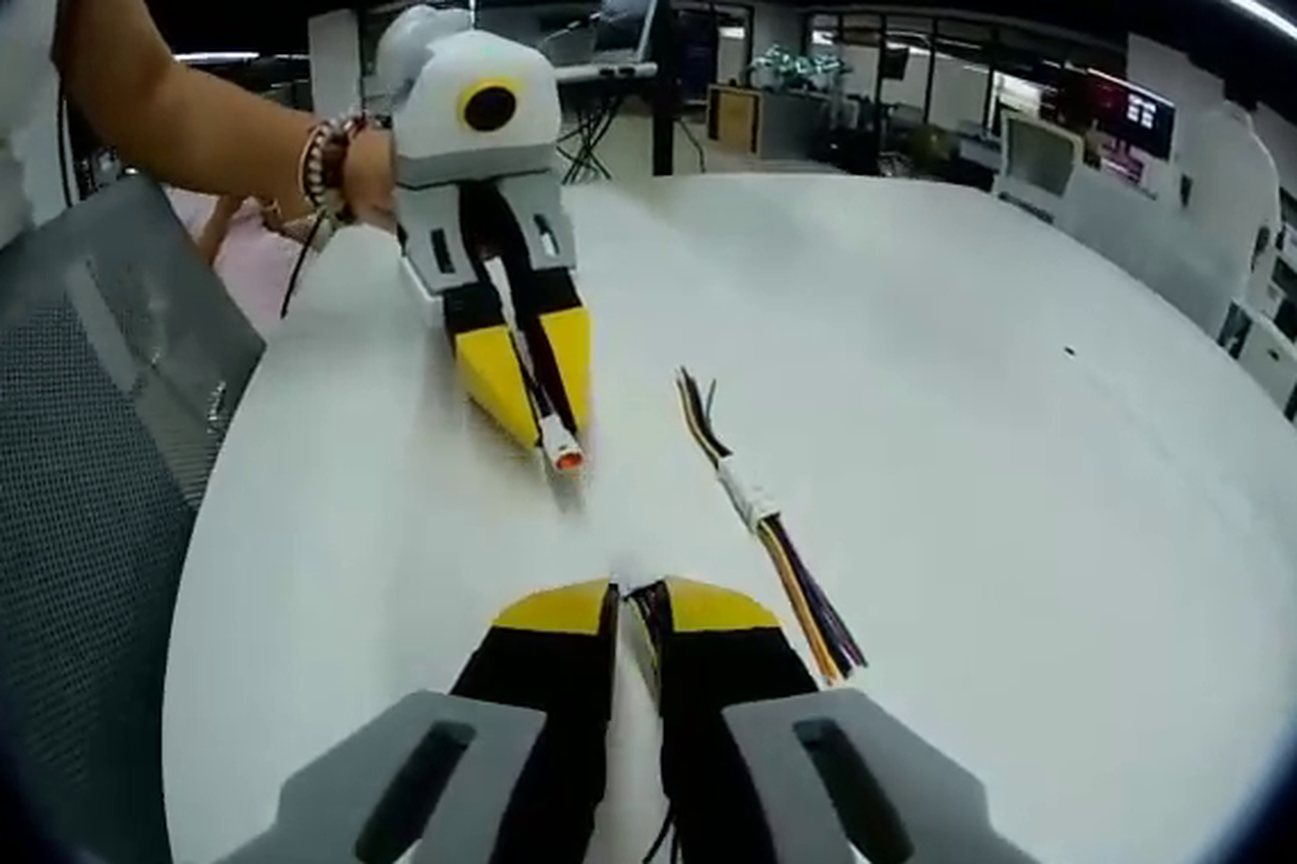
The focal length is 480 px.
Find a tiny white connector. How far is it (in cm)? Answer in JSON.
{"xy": [566, 457], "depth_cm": 17.2}
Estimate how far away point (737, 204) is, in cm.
51.7
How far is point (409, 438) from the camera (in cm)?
21.1
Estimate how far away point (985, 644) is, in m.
0.116
